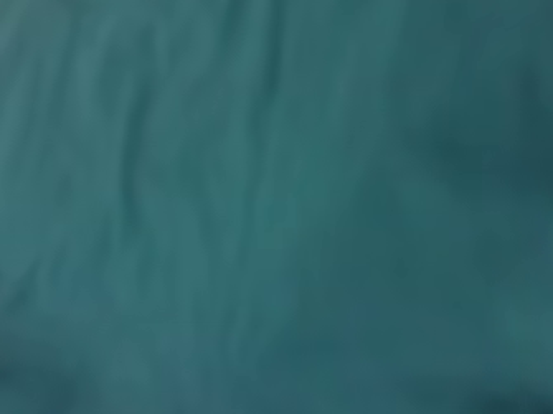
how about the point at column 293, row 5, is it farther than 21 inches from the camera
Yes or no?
No.

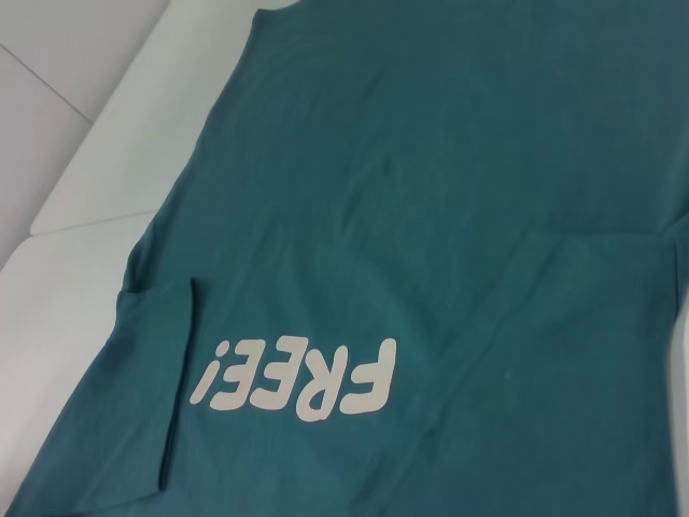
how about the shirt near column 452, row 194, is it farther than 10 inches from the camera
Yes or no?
Yes.

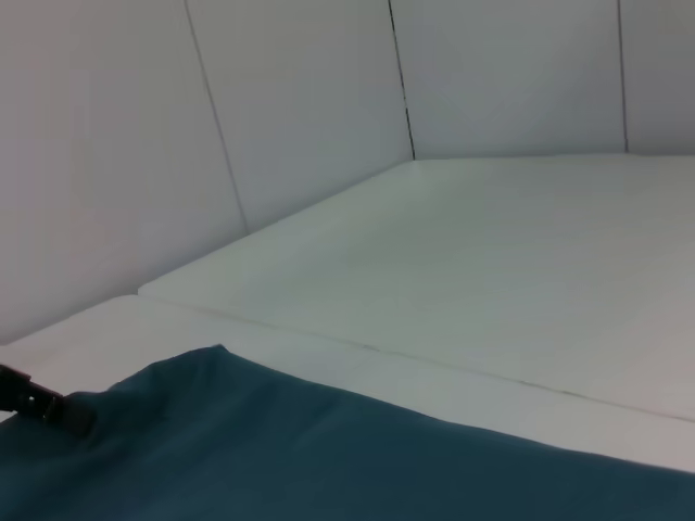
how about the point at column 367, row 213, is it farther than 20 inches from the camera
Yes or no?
Yes.

